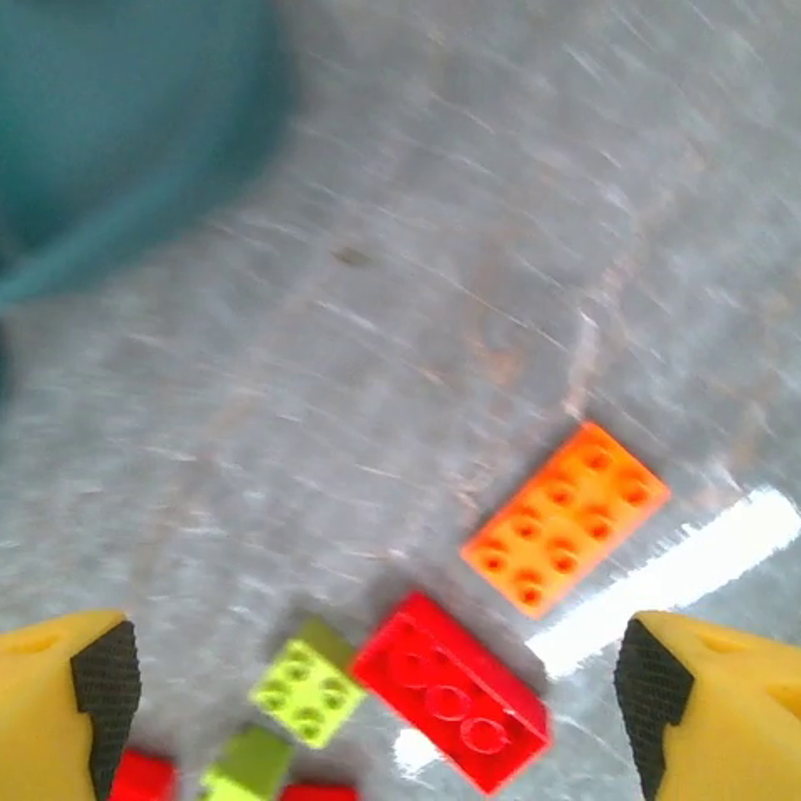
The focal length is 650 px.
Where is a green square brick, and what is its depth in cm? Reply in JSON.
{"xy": [309, 693], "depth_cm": 23.5}
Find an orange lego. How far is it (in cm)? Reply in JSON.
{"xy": [591, 493], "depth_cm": 21.0}
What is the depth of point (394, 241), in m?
0.225
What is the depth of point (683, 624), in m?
0.084
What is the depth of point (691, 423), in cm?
21.0
